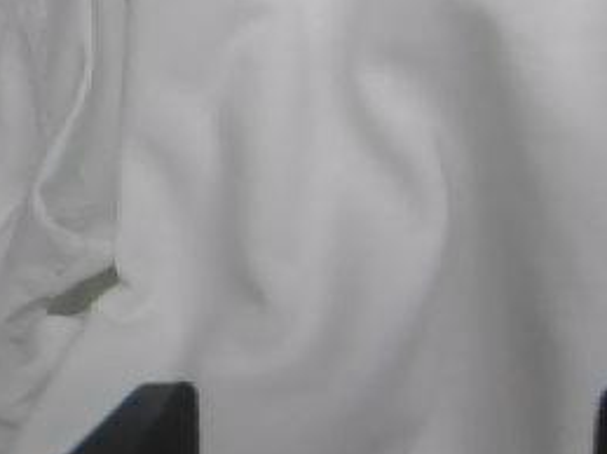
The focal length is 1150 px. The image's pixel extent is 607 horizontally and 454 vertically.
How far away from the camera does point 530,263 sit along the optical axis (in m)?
0.21

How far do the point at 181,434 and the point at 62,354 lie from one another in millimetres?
121

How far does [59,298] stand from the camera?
235mm

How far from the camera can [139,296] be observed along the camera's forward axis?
0.707 feet

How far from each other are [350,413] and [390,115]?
2.09 inches

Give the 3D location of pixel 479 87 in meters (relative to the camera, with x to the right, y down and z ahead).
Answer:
(0.030, -0.024, 0.197)

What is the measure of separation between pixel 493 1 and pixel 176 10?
0.187 ft

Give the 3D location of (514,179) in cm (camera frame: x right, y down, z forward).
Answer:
(3.7, -0.8, 20.2)

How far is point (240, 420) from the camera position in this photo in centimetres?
20.3

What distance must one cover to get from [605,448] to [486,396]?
11.1cm

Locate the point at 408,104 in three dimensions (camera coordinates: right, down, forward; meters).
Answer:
(0.018, -0.021, 0.200)

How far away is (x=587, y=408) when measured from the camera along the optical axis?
0.21 m

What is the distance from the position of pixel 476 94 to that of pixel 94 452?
0.11 meters

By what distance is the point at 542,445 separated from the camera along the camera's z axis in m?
0.22

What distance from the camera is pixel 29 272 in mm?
235

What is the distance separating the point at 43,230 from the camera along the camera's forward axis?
233mm

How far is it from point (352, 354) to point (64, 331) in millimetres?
64

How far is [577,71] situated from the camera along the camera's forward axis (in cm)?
19.4
